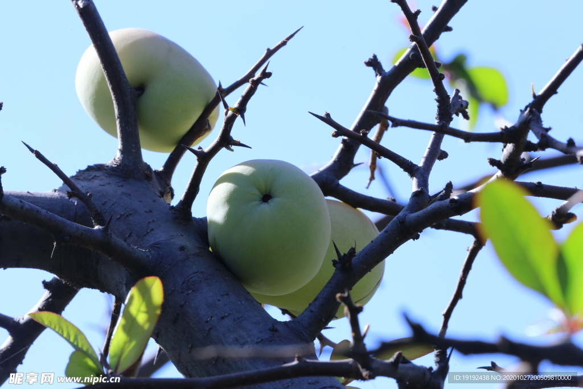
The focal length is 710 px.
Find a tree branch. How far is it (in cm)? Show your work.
Position in the image: (211, 107)
Endpoints: (160, 172), (300, 27)
Size in pixels = √((300 - 160)² + (172 - 27)²) = 202 px
Real size ≈ 8.5 cm
Distance from the camera = focal length × real size / size in pixels = 710 × 8.5 / 202 = 29.9 cm
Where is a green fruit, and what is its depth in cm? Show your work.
Position in the image: (158, 86)
Endpoints: (79, 62), (217, 113)
Size in pixels = √((217 - 79)² + (113 - 62)²) = 147 px
Real size ≈ 6.0 cm
Distance from the camera = focal length × real size / size in pixels = 710 × 6.0 / 147 = 29.0 cm
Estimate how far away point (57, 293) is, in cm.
29.4
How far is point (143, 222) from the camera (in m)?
0.26
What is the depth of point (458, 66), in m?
0.25
